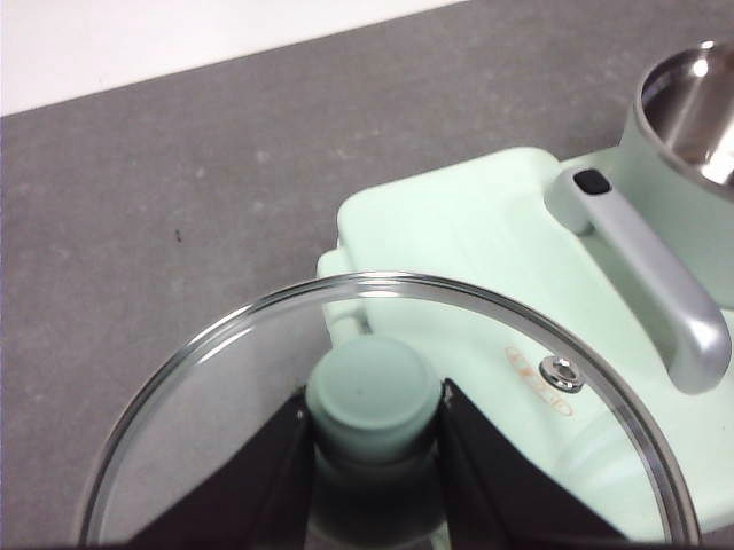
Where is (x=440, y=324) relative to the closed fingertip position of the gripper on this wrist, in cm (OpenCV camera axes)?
(2.5, -0.8, 6.4)

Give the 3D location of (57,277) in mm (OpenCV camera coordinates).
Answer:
(-279, 2, 460)

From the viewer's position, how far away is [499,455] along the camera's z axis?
3.37 inches

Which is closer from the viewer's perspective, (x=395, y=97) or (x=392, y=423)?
(x=392, y=423)

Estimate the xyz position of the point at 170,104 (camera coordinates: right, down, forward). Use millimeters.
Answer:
(-237, -198, 606)

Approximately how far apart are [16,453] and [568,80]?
0.606 meters

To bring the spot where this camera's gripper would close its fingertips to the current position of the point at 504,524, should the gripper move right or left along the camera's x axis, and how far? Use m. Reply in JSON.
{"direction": "right", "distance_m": 0.017}

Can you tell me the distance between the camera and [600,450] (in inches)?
6.32

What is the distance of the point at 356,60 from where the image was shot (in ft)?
2.068

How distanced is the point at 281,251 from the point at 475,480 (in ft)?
1.294

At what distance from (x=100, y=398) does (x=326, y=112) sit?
36.1cm

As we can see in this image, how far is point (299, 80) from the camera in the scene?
2.012 feet

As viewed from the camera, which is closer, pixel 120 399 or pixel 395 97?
pixel 120 399

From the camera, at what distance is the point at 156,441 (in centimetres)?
16.0

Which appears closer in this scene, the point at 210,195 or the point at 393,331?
the point at 393,331

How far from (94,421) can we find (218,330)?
0.835 ft

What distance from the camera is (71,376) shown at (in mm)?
398

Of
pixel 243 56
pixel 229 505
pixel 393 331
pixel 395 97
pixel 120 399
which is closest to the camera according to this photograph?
pixel 229 505

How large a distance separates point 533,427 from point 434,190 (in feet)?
0.705

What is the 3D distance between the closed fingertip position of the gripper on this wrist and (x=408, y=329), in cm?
6.7

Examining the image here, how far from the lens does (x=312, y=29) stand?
662 mm

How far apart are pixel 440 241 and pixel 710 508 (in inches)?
7.60

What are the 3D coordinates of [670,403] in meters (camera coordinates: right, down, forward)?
(0.144, 0.063, 0.256)

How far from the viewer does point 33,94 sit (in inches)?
24.29

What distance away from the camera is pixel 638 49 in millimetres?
593

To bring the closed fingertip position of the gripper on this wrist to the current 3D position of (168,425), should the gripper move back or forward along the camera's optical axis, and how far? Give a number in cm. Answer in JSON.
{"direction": "forward", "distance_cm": 3.2}

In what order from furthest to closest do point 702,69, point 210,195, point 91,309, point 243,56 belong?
point 243,56 → point 210,195 → point 91,309 → point 702,69
